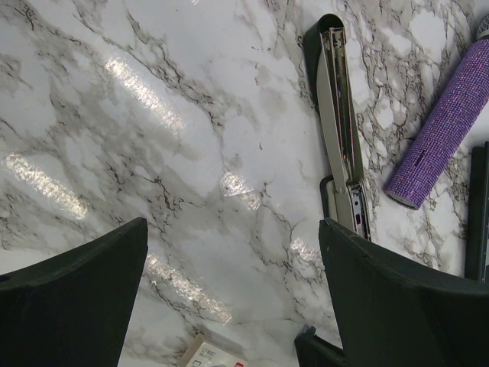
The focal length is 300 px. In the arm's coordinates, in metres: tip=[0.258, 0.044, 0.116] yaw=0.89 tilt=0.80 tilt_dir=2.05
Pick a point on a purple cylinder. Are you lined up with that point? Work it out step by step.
Purple cylinder: pixel (464, 99)
Spot straight below the gripper: (190, 192)
Gap right in the image ≈ 0.265 m
Gap up in the image ≈ 0.082 m
Image right, in the arm's axes = (cos(yaw), sin(yaw)) = (cos(0.89), sin(0.89)) = (0.629, 0.777)
Image up, in the arm's axes = (-sin(yaw), cos(yaw)) = (-0.777, 0.629)
Move = gap right · image right + gap up · image up = 0.265 · (0.629, 0.777) + 0.082 · (-0.777, 0.629) = (0.103, 0.257) m
New position = tip + move = (0.258, 0.044) + (0.103, 0.257) = (0.361, 0.301) m
Length of the move = √(0.103² + 0.257²) = 0.277 m
Lined up (within 0.02 m)? 0.277 ≥ 0.02, so no
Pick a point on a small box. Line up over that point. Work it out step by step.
Small box: pixel (202, 353)
Spot straight below the gripper: (190, 192)
Gap right in the image ≈ 0.004 m
Gap up in the image ≈ -0.140 m
Image right, in the arm's axes = (cos(yaw), sin(yaw)) = (cos(0.89), sin(0.89)) = (0.629, 0.777)
Image up, in the arm's axes = (-sin(yaw), cos(yaw)) = (-0.777, 0.629)
Move = gap right · image right + gap up · image up = 0.004 · (0.629, 0.777) + (-0.140) · (-0.777, 0.629) = (0.111, -0.085) m
New position = tip + move = (0.258, 0.044) + (0.111, -0.085) = (0.369, -0.041) m
Length of the move = √(0.111² + (-0.085)²) = 0.140 m
Already lined up (within 0.02 m)? 0.140 ≥ 0.02, so no
